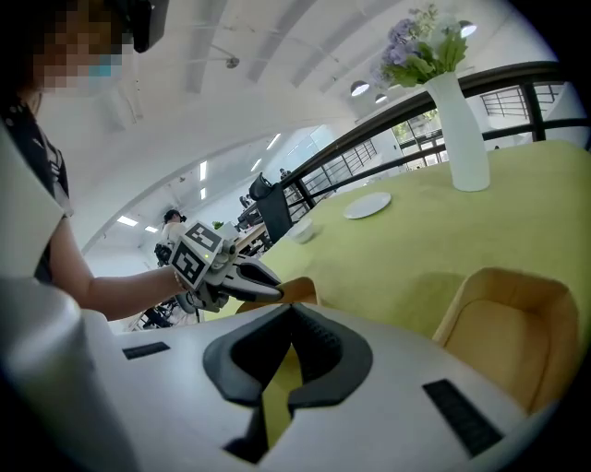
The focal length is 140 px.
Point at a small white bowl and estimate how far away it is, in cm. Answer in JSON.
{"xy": [300, 233], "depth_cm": 41.7}
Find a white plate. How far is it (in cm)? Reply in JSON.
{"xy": [370, 204], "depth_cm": 38.6}
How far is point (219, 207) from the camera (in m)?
4.486
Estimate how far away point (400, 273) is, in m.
0.168
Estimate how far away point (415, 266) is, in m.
0.158
